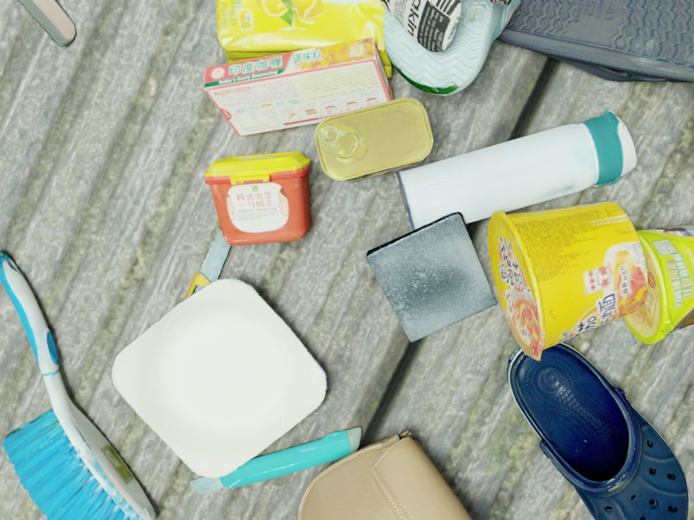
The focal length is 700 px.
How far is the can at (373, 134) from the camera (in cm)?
65.3
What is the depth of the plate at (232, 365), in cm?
68.4
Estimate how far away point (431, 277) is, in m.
0.662
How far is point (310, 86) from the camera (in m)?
0.628
